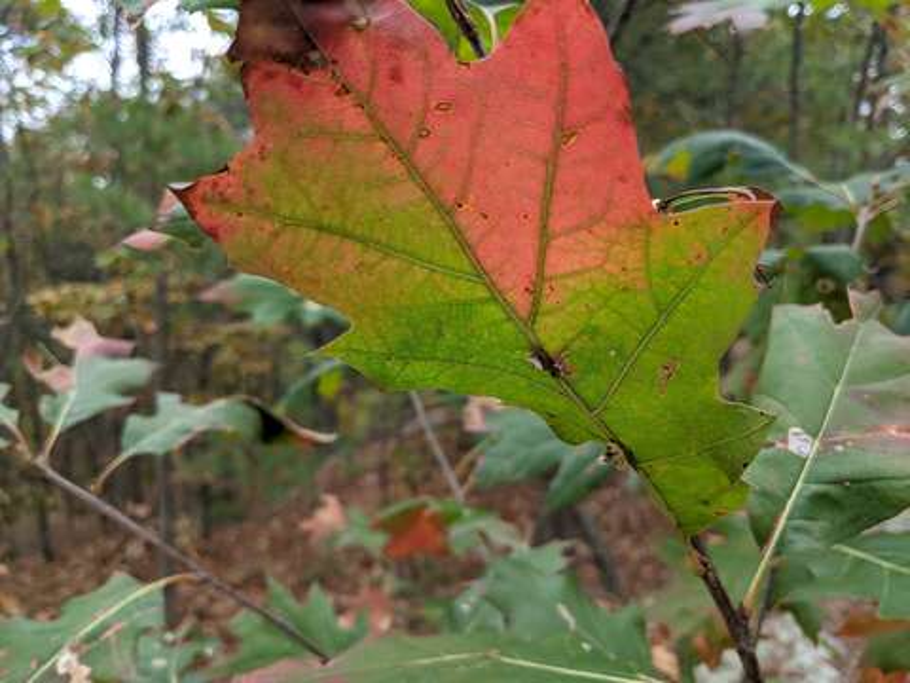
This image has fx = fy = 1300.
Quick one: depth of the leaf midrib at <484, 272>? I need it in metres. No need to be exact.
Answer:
About 0.31 meters
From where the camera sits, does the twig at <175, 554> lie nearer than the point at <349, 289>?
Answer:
No
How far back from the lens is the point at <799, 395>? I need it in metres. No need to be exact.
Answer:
About 0.39 meters
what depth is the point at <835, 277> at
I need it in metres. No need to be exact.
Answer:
About 0.51 meters
